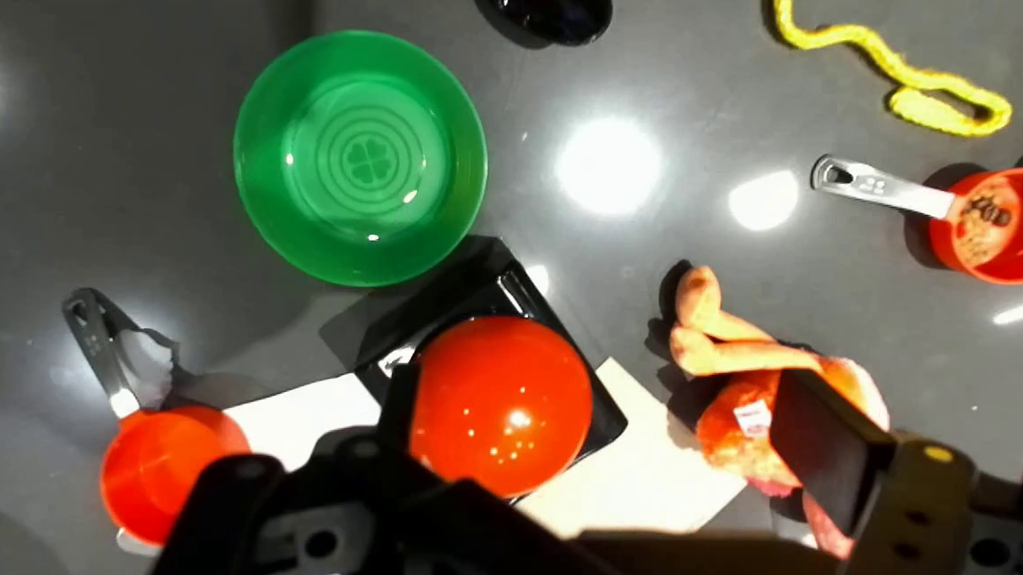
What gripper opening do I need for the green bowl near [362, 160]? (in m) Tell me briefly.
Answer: The real-world width of the green bowl near [362, 160] is close to 0.120 metres.
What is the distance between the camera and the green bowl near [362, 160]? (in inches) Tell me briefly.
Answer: The green bowl near [362, 160] lies at roughly 13.9 inches from the camera.
